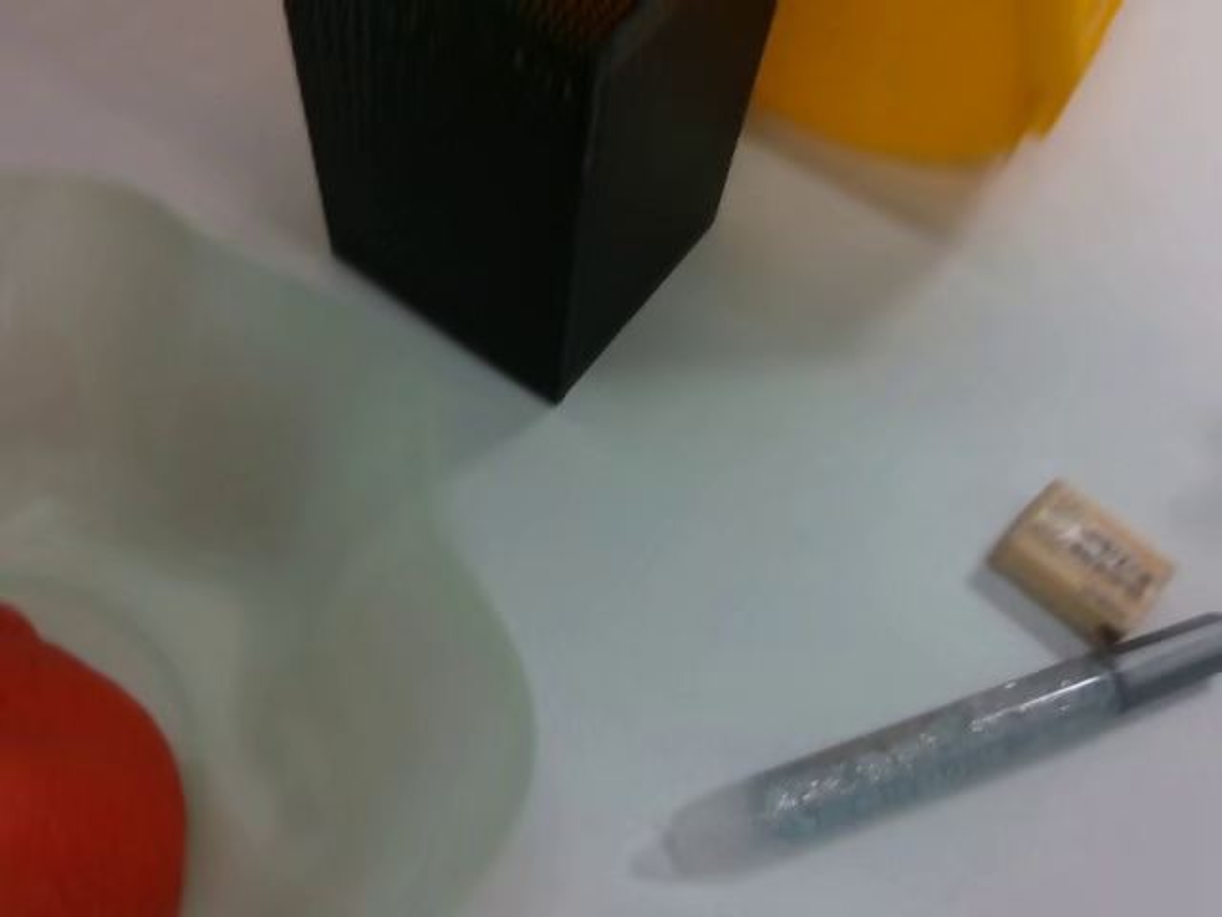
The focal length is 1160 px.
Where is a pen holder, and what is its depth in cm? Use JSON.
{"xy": [518, 172], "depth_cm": 21.4}
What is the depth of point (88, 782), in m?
0.19
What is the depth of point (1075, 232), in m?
0.32
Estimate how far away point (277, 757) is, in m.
0.24
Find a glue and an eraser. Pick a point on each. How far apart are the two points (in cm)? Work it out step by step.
Glue: at (938, 744), depth ~ 23.8 cm
Eraser: at (1081, 556), depth ~ 25.9 cm
Gap in the image plane ~ 5.2 cm
Depth gap = 25.9 - 23.8 = 2.1 cm
Straight-line distance = sqrt(gap in the image plane**2 + depth gap**2) = sqrt(5.2**2 + 2.1**2) = 5.6 cm
